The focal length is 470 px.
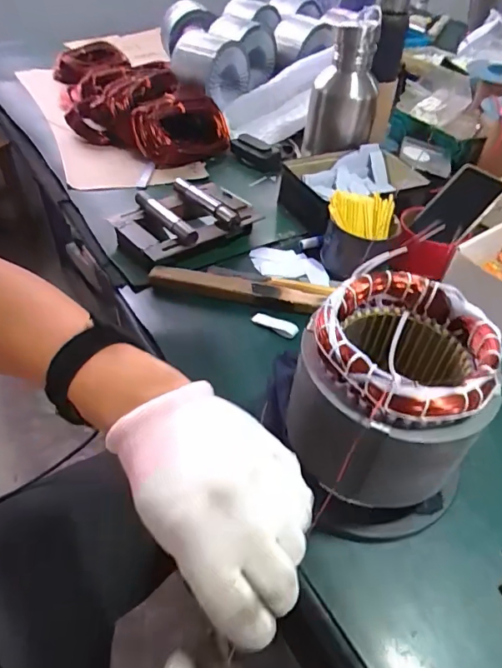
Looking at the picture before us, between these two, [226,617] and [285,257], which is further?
[285,257]

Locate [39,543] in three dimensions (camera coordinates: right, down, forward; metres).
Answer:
(-0.236, 0.235, 0.529)

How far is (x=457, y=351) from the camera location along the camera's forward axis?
1.290 feet

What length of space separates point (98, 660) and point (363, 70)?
0.913 metres

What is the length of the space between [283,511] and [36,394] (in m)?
1.302

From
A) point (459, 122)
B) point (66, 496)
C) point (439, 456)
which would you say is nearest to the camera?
point (439, 456)

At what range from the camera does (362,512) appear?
1.385 ft

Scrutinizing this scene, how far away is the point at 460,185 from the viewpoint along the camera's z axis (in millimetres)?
708

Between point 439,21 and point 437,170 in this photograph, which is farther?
point 439,21

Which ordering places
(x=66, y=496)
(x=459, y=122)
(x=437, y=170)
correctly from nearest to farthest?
1. (x=66, y=496)
2. (x=437, y=170)
3. (x=459, y=122)

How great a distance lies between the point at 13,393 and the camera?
1353 millimetres

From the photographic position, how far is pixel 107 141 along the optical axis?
94.5 centimetres

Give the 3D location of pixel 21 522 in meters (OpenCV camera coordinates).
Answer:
(-0.262, 0.215, 0.540)

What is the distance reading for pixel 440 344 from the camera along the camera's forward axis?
407 millimetres

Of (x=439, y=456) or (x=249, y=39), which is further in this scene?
(x=249, y=39)

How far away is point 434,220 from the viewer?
706 mm

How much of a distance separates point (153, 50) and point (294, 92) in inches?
22.86

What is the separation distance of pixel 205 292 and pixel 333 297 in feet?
0.927

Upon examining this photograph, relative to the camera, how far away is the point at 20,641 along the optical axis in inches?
17.65

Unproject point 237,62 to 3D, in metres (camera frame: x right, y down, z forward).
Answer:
(-0.029, -0.580, 1.008)

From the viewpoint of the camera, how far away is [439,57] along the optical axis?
1304 millimetres

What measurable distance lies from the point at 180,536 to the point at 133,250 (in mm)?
501

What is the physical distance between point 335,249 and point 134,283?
29.4 cm
